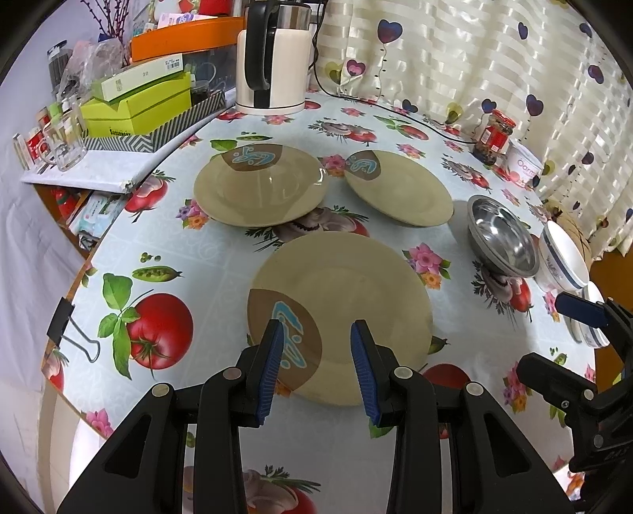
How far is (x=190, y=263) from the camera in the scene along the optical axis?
20.1 centimetres

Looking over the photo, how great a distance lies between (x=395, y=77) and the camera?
0.433m

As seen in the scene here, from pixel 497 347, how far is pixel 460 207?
0.667 ft

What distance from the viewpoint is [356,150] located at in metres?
0.340

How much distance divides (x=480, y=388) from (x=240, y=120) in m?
0.471

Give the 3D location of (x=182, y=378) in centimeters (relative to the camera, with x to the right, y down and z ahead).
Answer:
(-9.8, 8.3, 14.8)

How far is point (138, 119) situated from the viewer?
0.266 metres

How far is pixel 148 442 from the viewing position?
42 millimetres

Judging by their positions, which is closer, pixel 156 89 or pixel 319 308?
pixel 319 308

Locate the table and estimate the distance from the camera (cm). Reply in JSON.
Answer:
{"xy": [206, 253], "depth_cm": 20.9}

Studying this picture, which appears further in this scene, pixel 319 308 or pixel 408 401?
pixel 319 308

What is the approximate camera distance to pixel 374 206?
0.240 meters

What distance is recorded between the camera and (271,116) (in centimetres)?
38.4

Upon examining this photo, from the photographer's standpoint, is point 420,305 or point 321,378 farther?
point 420,305

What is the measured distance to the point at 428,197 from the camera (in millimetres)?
284

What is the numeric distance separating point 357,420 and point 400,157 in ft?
1.096

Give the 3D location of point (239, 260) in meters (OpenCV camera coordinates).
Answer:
(-0.067, -0.005, 0.210)

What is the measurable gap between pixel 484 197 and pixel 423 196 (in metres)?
0.090
